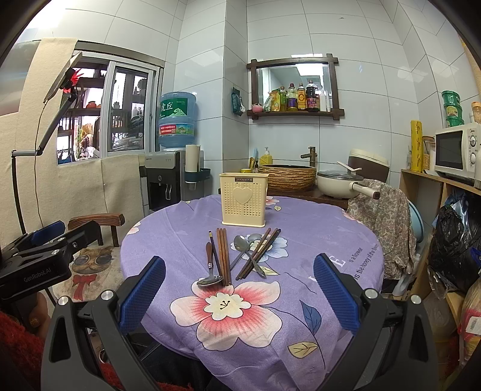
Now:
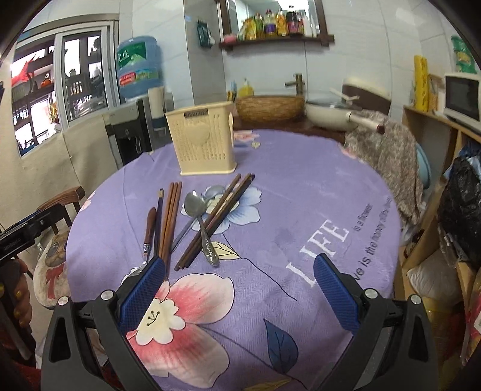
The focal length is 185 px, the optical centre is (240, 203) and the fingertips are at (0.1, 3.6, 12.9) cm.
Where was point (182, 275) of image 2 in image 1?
[242, 282]
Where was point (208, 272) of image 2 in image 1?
[259, 280]
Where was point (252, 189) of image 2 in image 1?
[280, 238]
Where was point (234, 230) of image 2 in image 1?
[272, 260]
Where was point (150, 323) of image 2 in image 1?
[223, 308]
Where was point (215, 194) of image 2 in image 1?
[255, 239]
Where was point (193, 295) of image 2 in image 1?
[252, 291]
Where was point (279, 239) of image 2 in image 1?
[302, 264]
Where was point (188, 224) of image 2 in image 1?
[239, 255]
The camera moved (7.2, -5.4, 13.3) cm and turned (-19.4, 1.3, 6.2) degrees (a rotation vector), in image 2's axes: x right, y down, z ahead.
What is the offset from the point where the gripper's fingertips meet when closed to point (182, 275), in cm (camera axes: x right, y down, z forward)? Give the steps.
Match in image 1: (242, 282)
Lens distortion: too large to triangulate
Estimated depth ≈ 19.5 cm
Right of the camera ≈ -6.6 cm
Down from the camera ≈ 8.3 cm
From the fingertips = (right, down, depth) - fingertips = (-6.6, 8.3, 19.5) - (0.1, 3.6, 12.9) = (-6.7, 4.7, 6.6) cm
Would closing now pinch that exact spot? no
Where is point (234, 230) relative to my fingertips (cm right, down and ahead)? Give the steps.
Match in image 1: (272, 260)
Lens distortion: too large to triangulate
Estimated depth ≈ 25.1 cm
Right of the camera = (x - centre x) · depth / focal length = (234 - 240) · 25.1 / 185 = -0.8 cm
Down from the camera = (y - centre y) · depth / focal length = (230 - 203) · 25.1 / 185 = 3.7 cm
From the fingertips = (right, down, depth) - fingertips = (-0.8, 3.7, 25.1) - (0.1, 3.6, 12.9) = (-0.9, 0.1, 12.2) cm
Would closing now pinch that exact spot? no
